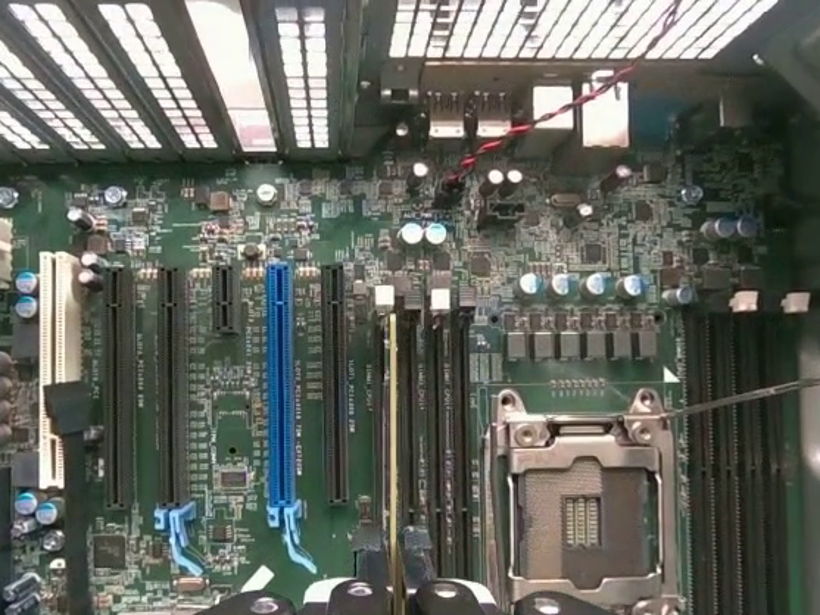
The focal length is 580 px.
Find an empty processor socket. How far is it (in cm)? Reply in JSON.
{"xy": [577, 502], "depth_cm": 22.6}
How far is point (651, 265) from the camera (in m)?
0.233
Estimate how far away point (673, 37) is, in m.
0.185
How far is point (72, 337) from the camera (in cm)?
21.6
